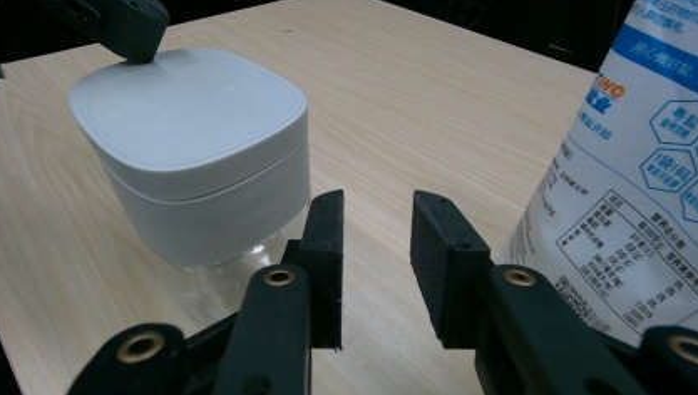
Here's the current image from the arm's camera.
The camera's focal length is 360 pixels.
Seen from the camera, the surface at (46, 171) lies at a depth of 26.7cm.
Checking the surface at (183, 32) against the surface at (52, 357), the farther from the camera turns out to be the surface at (183, 32).
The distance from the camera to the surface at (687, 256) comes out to 9.6cm.
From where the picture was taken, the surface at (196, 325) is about 19.1cm away.
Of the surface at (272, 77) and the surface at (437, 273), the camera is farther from the surface at (272, 77).
